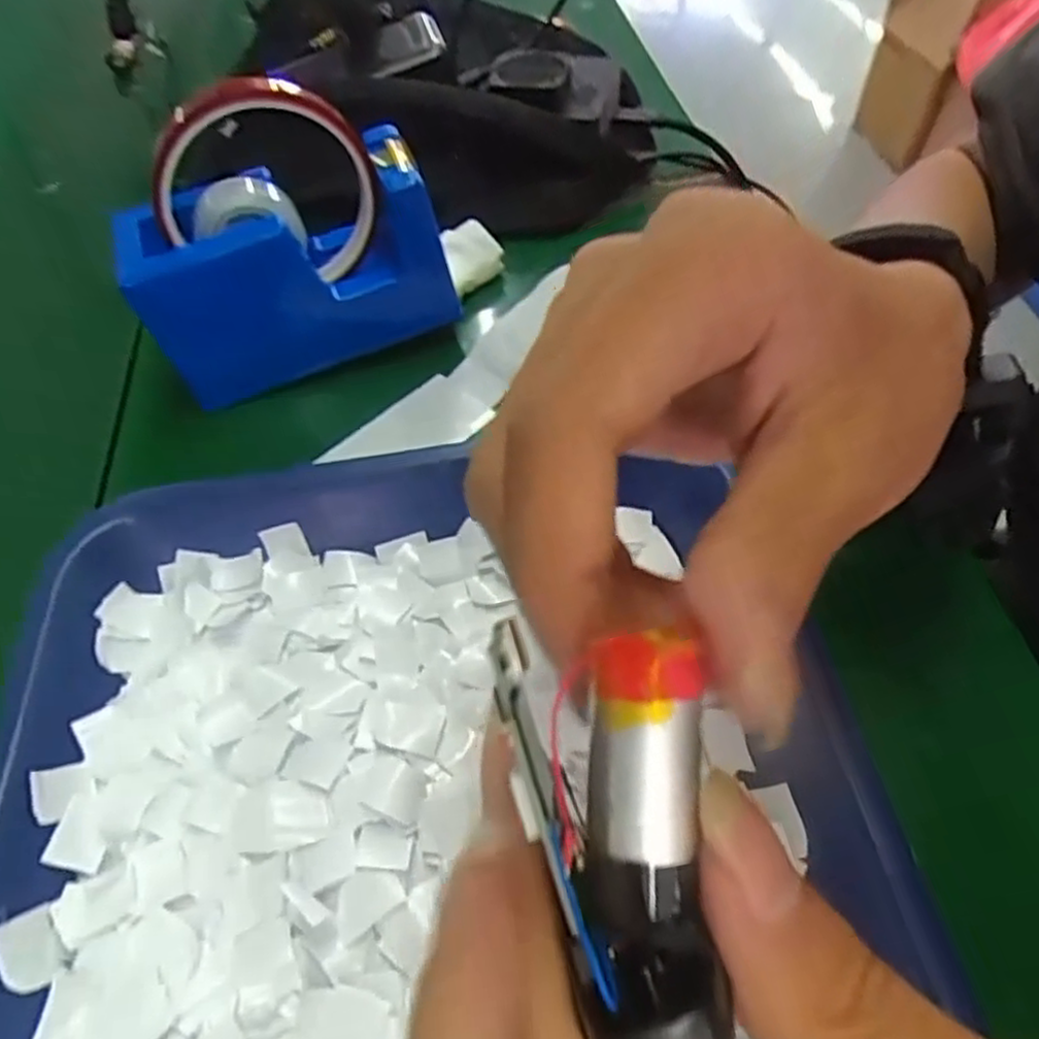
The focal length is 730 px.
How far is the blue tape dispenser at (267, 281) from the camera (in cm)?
32.7
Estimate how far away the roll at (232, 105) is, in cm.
29.7
